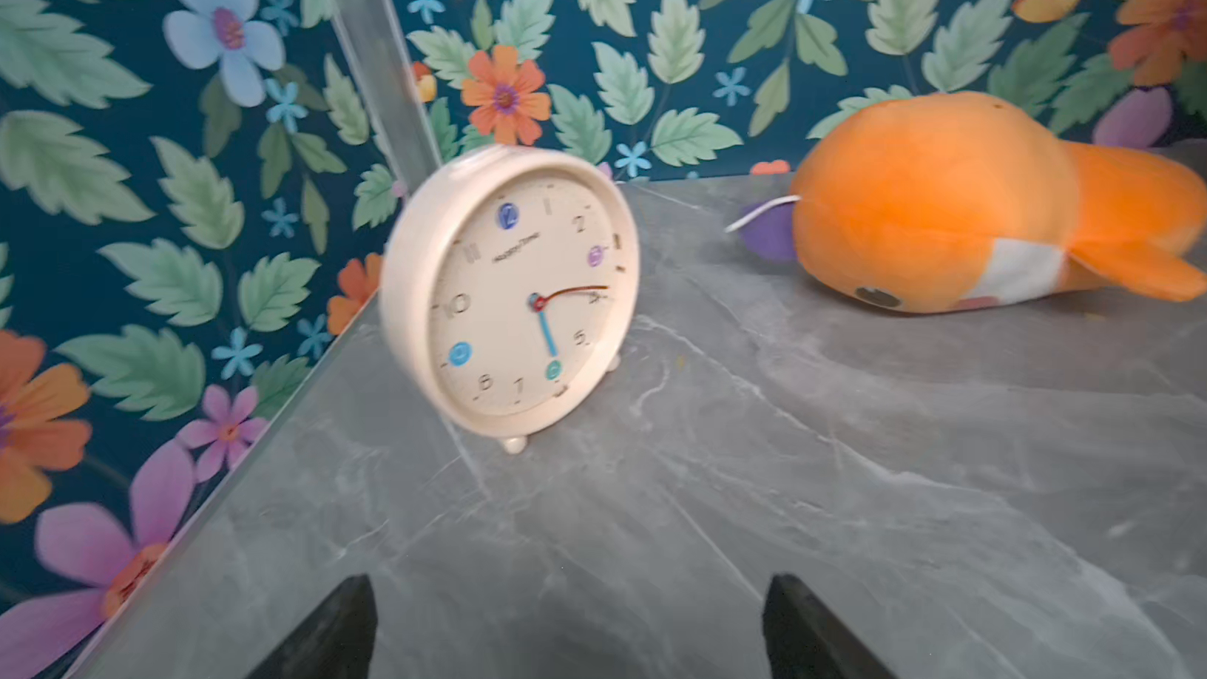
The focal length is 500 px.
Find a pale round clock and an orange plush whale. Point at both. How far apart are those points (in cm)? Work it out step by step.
Pale round clock: at (510, 276), depth ~ 21.6 cm
Orange plush whale: at (944, 209), depth ~ 20.9 cm
Offset across the image ~ 18.7 cm
Depth offset = 21.6 - 20.9 = 0.7 cm
Total distance = sqrt(offset across the image**2 + depth offset**2) = sqrt(18.7**2 + 0.7**2) = 18.7 cm
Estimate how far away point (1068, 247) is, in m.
0.220
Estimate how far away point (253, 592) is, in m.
0.220
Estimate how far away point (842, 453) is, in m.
0.217
